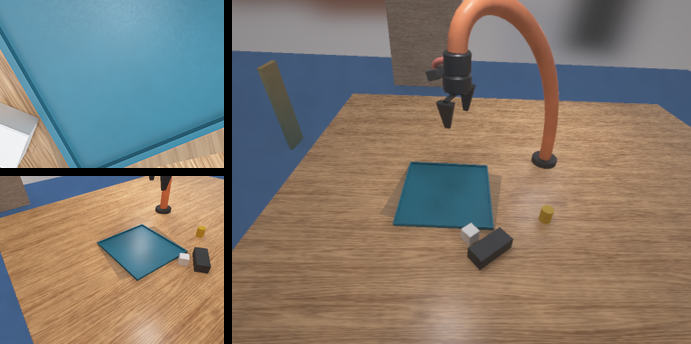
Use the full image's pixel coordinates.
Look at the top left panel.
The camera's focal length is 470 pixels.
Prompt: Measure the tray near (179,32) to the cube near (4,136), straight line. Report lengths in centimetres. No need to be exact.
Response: Roughly 15 centimetres in a straight line.

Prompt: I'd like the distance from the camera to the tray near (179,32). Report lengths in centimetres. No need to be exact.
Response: I'd say 35 centimetres.

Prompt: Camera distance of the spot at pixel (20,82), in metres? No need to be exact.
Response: Looks like 0.37 metres.

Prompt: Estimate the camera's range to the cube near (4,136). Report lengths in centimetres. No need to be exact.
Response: Approximately 36 centimetres.

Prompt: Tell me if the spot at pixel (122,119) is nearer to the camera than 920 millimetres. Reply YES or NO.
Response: YES

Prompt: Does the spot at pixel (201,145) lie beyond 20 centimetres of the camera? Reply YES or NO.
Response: YES

